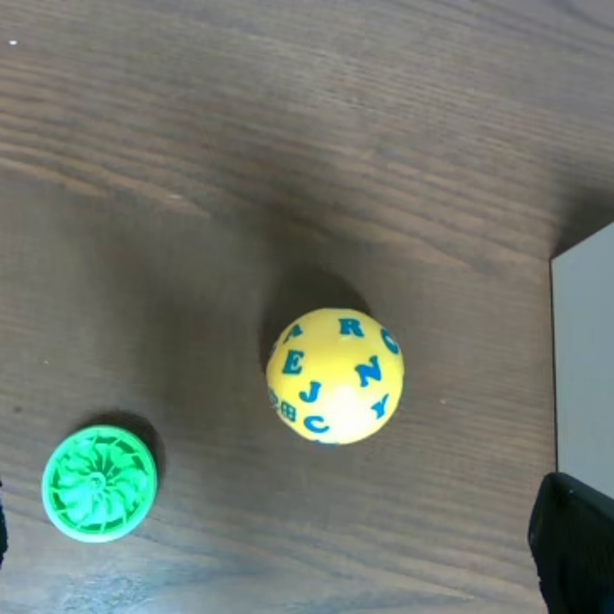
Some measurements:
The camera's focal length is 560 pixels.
Any idea how wide the green disc is? (in inches) -> roughly 2 inches
